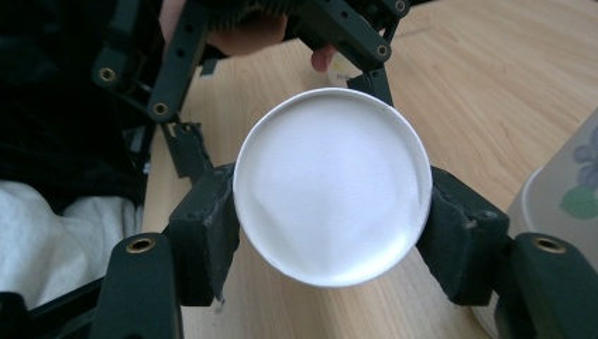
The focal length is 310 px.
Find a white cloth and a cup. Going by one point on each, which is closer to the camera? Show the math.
White cloth: pixel (55, 246), depth ≈ 21.0 cm
Cup: pixel (333, 178), depth ≈ 8.5 cm
Comparison: 8.5 < 21.0
Answer: cup
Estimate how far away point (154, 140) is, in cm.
36.5
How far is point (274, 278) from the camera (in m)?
0.228
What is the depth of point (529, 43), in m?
0.368
